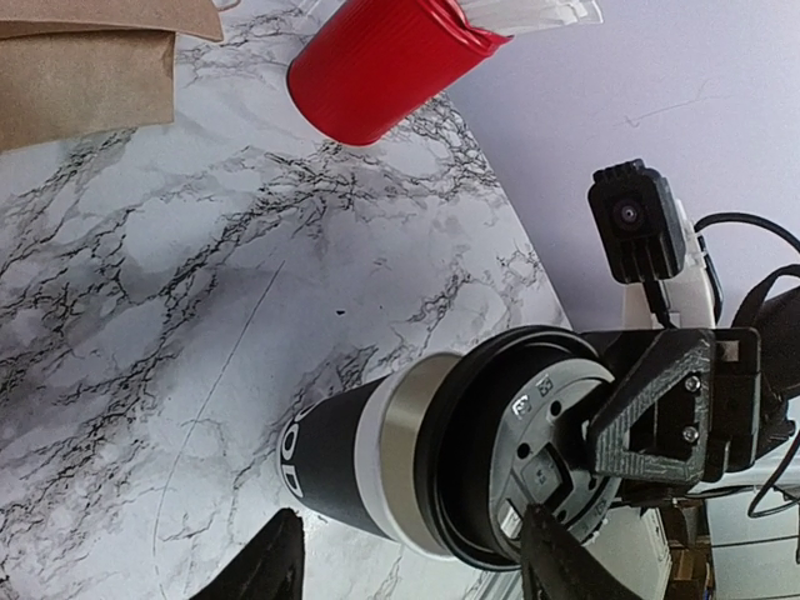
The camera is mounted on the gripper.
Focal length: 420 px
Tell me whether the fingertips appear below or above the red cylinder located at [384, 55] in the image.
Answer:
Below.
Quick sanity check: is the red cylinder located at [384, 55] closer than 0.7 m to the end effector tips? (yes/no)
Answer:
Yes.
